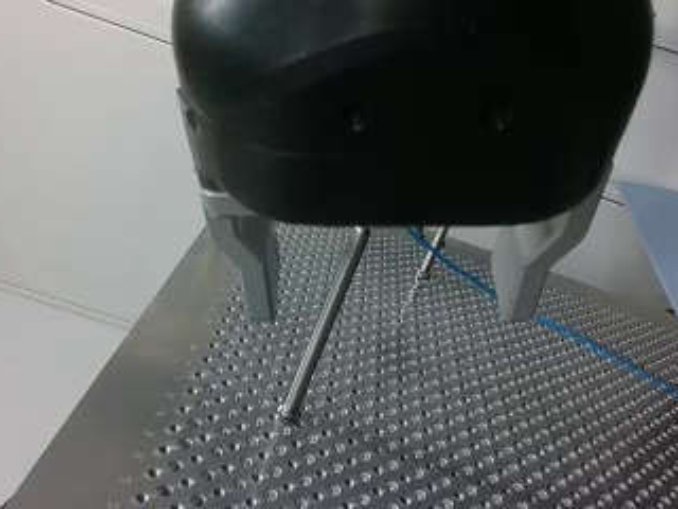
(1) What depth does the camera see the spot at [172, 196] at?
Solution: roughly 140.2 centimetres
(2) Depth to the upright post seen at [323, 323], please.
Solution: roughly 42.7 centimetres
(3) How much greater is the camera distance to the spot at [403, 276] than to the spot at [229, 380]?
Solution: roughly 26.5 centimetres
